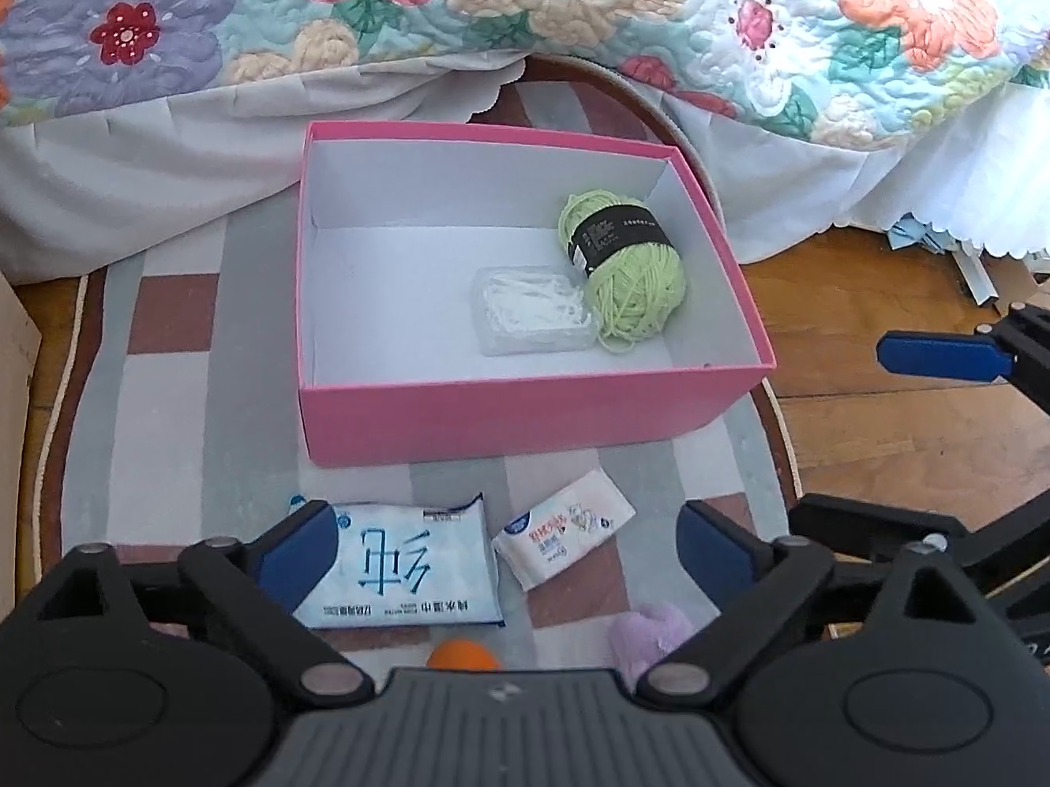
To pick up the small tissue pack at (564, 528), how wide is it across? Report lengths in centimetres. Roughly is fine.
4cm
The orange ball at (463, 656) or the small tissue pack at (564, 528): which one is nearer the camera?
the orange ball
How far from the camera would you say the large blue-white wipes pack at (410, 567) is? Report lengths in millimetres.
324mm
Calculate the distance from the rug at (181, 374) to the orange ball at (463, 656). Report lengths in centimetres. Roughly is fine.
26cm
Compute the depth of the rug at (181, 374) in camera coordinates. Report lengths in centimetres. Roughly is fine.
36cm
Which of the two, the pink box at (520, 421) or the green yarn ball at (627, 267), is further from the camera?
the green yarn ball
